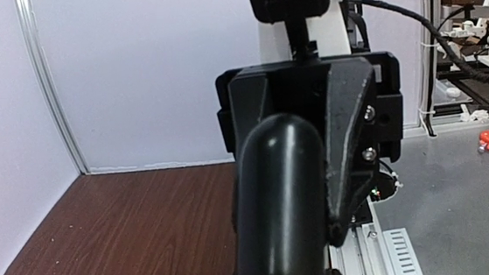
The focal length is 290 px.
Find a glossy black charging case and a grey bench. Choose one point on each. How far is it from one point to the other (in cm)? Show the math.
Glossy black charging case: at (282, 217), depth ≈ 7.0 cm
Grey bench: at (468, 208), depth ≈ 43.7 cm
Gap across the image ≈ 34.7 cm
Depth gap = 43.7 - 7.0 = 36.7 cm
Distance = √(gap across the image² + depth gap²) = √(34.7² + 36.7²) = 50.5 cm
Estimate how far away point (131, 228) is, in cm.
52.6
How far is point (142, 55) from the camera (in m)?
0.641
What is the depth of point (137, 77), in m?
0.666
